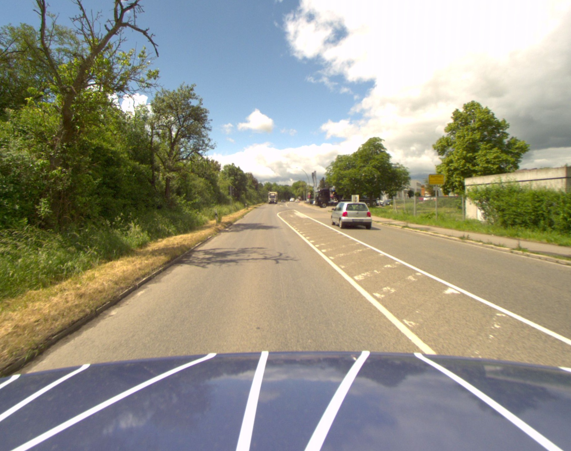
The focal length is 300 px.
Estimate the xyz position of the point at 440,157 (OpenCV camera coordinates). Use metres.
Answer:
(17.13, -7.59, 34.02)

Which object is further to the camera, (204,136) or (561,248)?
(204,136)

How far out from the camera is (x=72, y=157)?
26.6 feet

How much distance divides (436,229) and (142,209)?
15632 mm

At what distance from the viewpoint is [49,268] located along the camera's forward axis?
20.1 ft

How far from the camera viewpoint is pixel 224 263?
26.6 feet

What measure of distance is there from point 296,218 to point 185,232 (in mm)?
11558

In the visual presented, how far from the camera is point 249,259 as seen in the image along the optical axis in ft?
28.3

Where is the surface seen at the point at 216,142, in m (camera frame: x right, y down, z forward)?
(-4.68, -5.57, 19.38)

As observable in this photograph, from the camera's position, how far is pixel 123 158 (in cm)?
1280

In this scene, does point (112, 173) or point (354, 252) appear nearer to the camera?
point (354, 252)

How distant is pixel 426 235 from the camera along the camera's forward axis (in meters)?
14.3

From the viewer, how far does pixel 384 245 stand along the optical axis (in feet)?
36.3

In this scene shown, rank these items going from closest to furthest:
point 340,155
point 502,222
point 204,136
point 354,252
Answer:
point 354,252
point 502,222
point 204,136
point 340,155

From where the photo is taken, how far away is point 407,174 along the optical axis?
44587 millimetres

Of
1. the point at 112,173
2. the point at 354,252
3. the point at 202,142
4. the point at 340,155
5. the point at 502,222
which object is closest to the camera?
the point at 354,252

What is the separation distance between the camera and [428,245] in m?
11.2

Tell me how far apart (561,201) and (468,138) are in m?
22.6

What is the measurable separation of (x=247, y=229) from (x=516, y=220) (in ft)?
42.4

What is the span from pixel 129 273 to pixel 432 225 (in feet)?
55.3

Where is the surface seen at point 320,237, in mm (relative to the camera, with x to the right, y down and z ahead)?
(1432, 476, 12835)

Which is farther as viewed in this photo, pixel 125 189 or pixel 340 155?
pixel 340 155

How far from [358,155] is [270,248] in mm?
39014
